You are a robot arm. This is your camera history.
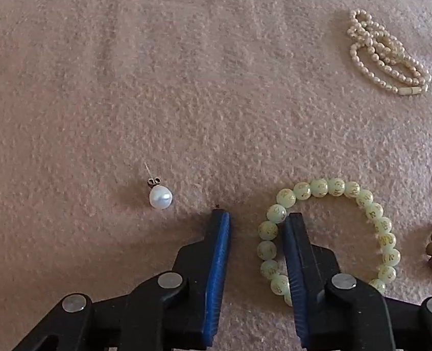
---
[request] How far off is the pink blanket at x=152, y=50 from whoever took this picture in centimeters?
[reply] 14.0
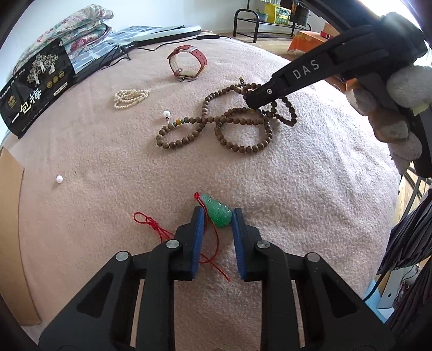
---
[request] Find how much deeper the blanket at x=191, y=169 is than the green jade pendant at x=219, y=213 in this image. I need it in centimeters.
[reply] 2.5
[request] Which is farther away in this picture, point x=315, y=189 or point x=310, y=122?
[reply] point x=310, y=122
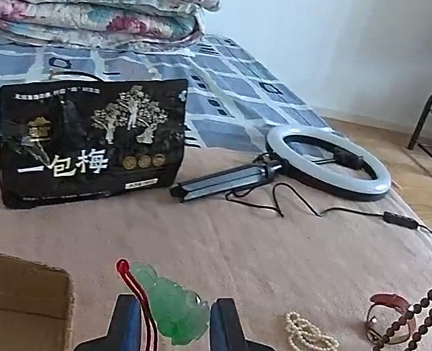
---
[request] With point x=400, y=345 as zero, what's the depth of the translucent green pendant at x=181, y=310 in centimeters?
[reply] -29.3
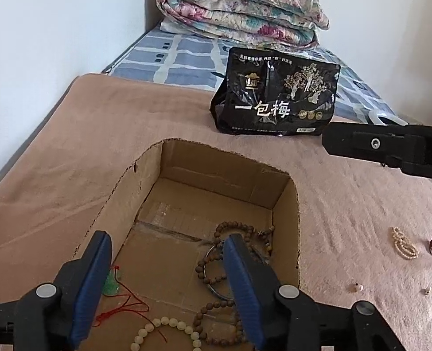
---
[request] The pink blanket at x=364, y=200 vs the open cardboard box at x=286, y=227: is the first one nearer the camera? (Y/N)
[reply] N.
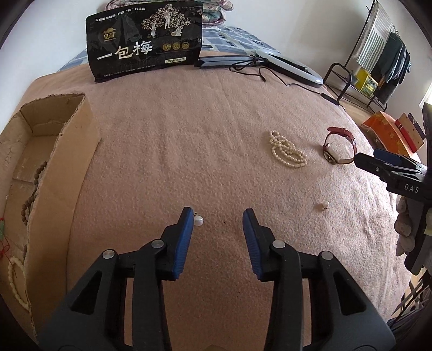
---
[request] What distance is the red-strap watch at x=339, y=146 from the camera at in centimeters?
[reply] 24.7
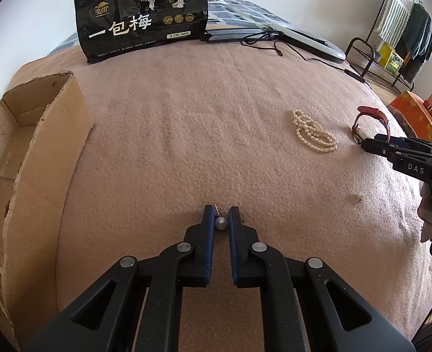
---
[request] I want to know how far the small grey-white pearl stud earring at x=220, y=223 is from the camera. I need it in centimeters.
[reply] 11.9
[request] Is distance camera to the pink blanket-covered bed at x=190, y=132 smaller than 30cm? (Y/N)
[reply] Y.
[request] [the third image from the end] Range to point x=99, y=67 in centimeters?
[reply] 61.8
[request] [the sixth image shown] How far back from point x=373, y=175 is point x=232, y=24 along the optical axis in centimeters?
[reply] 24.1
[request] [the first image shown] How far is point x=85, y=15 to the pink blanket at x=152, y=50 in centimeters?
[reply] 4.8
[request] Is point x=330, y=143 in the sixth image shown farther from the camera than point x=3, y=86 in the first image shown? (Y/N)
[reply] Y.
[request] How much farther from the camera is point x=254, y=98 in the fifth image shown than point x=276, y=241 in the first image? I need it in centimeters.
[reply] 14.9
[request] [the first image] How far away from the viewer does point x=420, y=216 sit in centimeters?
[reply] 12.7
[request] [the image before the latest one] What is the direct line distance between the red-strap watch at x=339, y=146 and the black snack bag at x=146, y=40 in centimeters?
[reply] 41.9
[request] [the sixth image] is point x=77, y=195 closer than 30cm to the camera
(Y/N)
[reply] Y.
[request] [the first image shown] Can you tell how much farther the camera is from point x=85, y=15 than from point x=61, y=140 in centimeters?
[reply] 2.1
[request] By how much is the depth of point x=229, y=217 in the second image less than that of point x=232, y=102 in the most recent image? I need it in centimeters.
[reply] 6.8
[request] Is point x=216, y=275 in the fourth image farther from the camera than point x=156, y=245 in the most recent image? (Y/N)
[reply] Y.
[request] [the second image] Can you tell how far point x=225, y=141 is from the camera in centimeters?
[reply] 15.5
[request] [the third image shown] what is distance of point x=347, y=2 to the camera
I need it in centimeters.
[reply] 176.2
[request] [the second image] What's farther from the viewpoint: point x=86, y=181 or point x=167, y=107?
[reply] point x=167, y=107
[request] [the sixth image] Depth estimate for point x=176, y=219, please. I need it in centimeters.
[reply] 12.1
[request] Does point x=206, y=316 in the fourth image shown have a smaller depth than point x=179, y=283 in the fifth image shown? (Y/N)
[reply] N.
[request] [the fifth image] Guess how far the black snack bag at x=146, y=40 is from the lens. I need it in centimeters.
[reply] 22.7
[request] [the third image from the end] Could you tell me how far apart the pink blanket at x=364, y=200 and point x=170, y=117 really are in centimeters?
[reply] 36.4
